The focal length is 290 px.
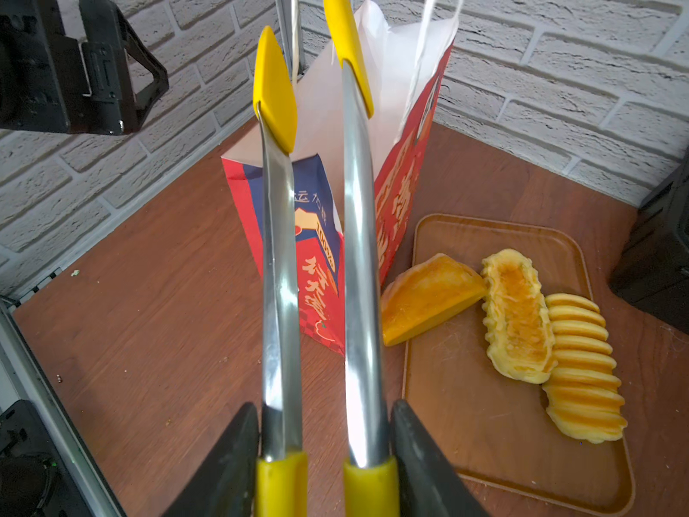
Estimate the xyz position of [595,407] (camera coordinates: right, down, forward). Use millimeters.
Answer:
(252, 140, 310)

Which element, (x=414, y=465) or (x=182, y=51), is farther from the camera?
(x=182, y=51)

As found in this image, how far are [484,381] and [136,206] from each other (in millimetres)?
697

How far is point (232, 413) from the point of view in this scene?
1.114ft

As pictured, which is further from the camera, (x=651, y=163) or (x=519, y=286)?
(x=651, y=163)

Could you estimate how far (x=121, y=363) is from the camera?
36.5 centimetres

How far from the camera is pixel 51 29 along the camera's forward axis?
146mm

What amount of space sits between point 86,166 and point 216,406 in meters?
0.466

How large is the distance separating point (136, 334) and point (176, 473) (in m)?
0.173

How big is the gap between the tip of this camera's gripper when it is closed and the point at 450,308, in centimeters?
24.1

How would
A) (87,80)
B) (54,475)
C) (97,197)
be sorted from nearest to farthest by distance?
(87,80)
(54,475)
(97,197)

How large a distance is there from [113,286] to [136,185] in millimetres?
261

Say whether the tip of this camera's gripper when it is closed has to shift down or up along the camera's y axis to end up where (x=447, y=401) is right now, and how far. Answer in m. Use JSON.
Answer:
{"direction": "down", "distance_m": 0.106}

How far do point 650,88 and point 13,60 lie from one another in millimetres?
628

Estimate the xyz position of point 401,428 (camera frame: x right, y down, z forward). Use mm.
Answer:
(15, 44, 82)

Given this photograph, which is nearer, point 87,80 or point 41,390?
point 87,80

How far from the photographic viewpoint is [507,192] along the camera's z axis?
19.37 inches

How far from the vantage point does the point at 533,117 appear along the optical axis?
489mm

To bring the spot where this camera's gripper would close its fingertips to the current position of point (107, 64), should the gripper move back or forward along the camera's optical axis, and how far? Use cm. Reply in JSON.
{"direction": "forward", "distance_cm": 7.1}

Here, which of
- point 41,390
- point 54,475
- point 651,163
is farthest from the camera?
point 651,163

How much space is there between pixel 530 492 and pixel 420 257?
0.268 m

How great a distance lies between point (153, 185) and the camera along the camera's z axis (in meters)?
0.611

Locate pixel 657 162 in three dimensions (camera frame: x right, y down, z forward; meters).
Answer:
(0.440, -0.126, 0.434)

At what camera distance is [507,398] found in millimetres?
350

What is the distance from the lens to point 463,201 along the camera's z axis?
0.484 meters

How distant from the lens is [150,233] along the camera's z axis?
0.453 meters

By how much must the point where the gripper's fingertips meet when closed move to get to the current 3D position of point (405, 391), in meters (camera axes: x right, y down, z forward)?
(0.075, 0.097, 0.254)
